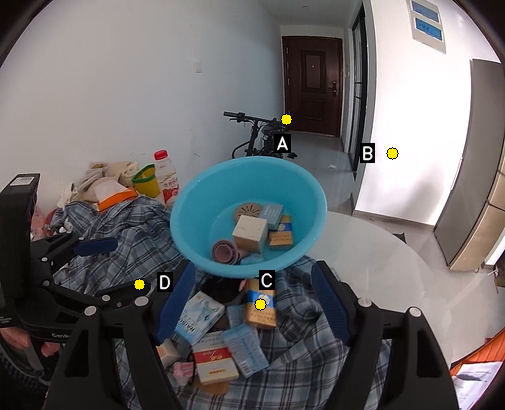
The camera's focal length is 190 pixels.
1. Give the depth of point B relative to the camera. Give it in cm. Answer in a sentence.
The depth is 118.6 centimeters.
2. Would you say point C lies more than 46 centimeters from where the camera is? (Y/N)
N
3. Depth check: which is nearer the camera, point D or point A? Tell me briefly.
Point D, I think.
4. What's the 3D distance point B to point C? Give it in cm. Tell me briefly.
About 153.8 centimeters apart.
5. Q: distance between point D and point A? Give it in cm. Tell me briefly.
About 431.9 centimeters.
